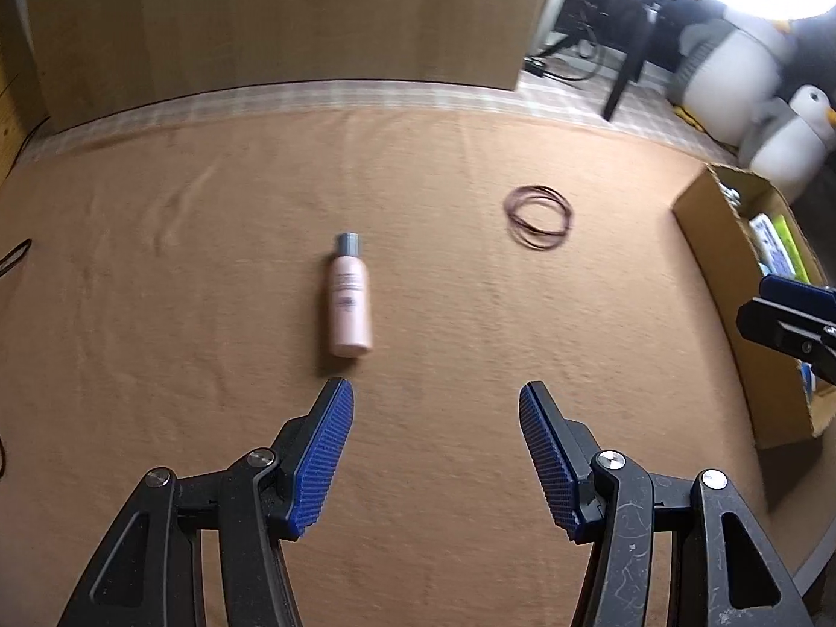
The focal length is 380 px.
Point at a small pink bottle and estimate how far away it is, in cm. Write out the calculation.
Position in the image: (348, 302)
Edges: (327, 296), (369, 294)
Apparent span = √((369 - 327)² + (296 - 294)²) = 42 px
True span ≈ 2.6 cm
Distance from the camera = focal length · true span / apparent span = 380 · 2.6 / 42 = 23.5 cm
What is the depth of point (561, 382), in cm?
23.6
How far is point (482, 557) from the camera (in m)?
0.177
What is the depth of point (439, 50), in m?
0.319
